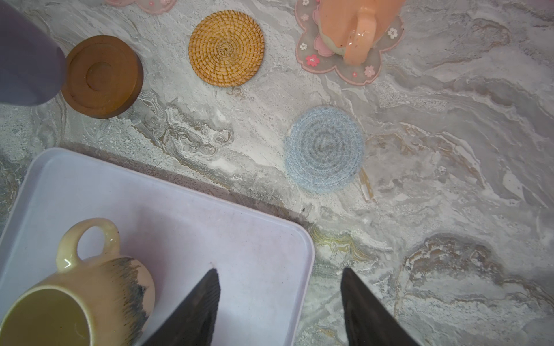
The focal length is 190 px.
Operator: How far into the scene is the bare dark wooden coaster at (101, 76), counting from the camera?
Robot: 27.2 centimeters
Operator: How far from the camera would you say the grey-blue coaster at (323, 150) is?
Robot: 25.6 centimeters
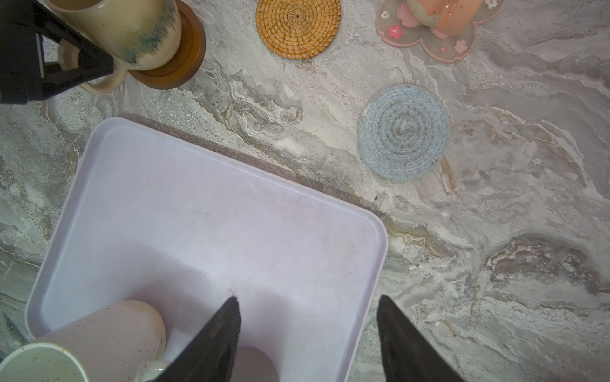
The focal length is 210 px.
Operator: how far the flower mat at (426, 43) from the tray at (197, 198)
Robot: 33.3 centimeters
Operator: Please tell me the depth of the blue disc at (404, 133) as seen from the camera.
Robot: 25.3 centimeters
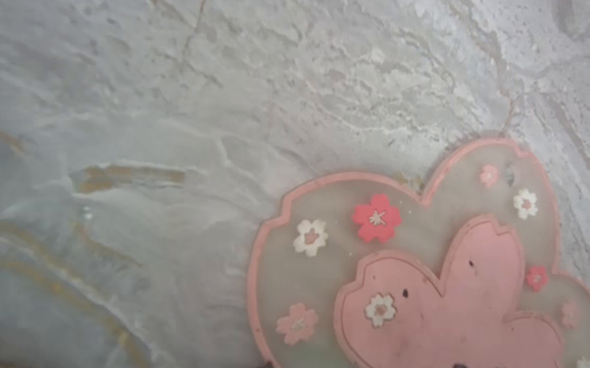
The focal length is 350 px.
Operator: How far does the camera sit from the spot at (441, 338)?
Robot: 11.2 centimeters
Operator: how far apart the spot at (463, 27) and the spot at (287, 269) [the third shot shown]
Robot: 9.9 centimeters
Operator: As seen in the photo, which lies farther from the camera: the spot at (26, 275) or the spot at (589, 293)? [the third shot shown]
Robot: the spot at (589, 293)
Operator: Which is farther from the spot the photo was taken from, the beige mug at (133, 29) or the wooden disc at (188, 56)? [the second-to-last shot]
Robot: the wooden disc
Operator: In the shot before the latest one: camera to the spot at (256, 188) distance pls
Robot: 26.2 centimeters
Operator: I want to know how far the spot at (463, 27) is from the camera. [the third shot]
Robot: 11.7 centimeters
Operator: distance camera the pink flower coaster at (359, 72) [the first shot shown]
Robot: 27.0 centimeters
